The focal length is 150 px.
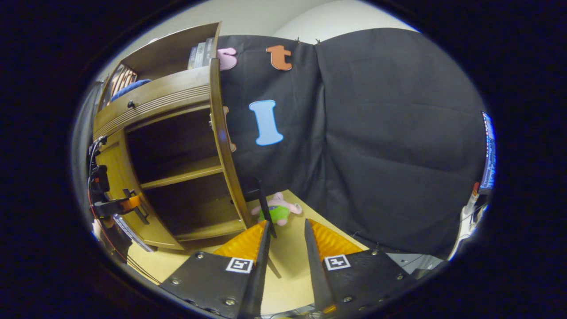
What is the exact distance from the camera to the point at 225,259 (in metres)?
0.064

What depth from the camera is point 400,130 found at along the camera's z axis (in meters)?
0.541

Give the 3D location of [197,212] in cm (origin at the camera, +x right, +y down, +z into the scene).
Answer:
(-45.0, 28.7, 59.8)

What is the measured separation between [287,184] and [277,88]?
76.8 cm

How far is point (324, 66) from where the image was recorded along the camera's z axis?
0.834m

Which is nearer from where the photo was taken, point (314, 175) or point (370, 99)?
point (370, 99)

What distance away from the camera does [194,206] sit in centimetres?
65.1

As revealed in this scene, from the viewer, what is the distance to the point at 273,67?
0.775m

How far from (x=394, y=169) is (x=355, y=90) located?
0.594 m

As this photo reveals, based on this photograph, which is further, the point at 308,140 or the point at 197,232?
the point at 308,140

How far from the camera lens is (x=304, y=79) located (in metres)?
0.875

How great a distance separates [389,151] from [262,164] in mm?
769

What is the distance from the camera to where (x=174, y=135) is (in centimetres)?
52.9

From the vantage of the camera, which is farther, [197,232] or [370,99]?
[370,99]

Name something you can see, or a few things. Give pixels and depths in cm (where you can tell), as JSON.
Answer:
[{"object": "pale floor", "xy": [287, 265], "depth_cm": 39.4}, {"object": "screen", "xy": [490, 153]}]

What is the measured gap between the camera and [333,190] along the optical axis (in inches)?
46.09

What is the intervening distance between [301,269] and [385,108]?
0.937 metres

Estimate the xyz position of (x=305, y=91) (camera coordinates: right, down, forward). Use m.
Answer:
(0.152, -0.584, 0.896)
